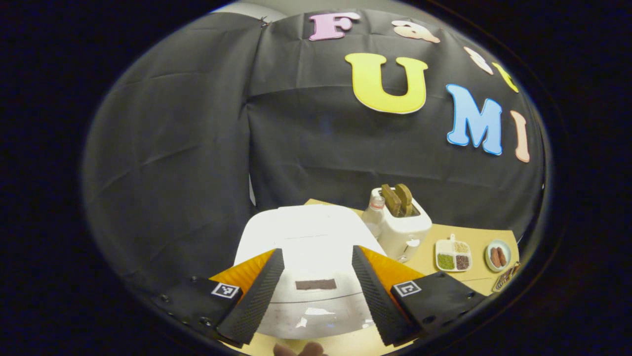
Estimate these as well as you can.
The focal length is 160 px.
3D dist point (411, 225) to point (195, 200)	31 inches
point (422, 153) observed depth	21 inches
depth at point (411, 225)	13 inches
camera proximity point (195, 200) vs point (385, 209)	point (385, 209)
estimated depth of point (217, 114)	22 inches
